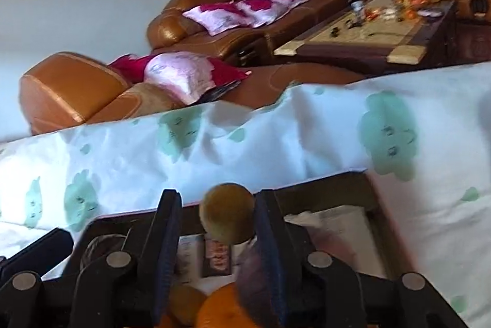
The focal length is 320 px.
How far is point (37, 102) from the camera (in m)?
1.36
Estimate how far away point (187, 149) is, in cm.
25.6
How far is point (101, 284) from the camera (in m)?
0.07
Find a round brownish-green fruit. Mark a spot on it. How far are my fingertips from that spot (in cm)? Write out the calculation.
Where the fingertips would meet: pixel (217, 204), depth ≈ 12.9 cm
Round brownish-green fruit: pixel (227, 207), depth ≈ 10.9 cm
Ahead = object depth − fingertip depth = 10.9 − 12.9 = -2.0 cm
Right of the fingertips ≈ 0.3 cm
Down from the fingertips ≈ -0.5 cm
Straight-line distance = √(ahead² + right² + down²) = √((-2.0)² + 0.3² + (-0.5)²) = 2.1 cm
